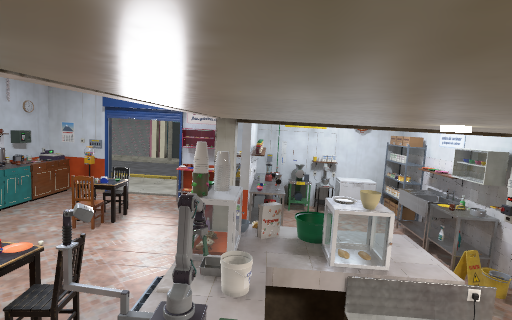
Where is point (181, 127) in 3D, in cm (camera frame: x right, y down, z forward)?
(-199.4, -87.0, 792.6)

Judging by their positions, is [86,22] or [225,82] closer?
[86,22]

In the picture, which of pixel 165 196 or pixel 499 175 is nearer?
pixel 499 175

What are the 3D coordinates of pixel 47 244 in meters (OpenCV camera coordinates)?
(-3.329, 1.349, 4.728)

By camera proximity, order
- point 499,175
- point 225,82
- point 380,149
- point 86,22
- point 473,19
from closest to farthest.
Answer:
point 473,19
point 86,22
point 225,82
point 499,175
point 380,149

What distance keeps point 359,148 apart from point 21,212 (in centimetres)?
795.5

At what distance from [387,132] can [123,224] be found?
21.854 ft

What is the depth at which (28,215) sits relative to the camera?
238.09 inches

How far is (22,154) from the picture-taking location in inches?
290.40

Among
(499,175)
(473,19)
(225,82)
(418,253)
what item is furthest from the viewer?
(499,175)

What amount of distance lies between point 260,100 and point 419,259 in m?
2.271

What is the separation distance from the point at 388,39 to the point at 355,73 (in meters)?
0.132

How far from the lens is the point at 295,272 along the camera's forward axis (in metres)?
2.087

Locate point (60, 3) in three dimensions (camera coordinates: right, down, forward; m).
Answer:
(-0.120, -0.096, 0.182)

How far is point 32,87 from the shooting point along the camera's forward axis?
24.803 ft

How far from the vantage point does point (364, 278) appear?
2048mm

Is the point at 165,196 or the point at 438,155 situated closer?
the point at 438,155

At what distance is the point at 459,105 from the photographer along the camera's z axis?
24.29 inches

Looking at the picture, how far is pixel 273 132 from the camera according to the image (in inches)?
311.32

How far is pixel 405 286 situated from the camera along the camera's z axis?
6.691 ft

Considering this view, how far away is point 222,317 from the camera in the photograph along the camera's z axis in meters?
1.512

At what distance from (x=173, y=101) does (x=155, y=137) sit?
51.429ft

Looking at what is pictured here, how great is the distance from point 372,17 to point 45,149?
986.7 cm
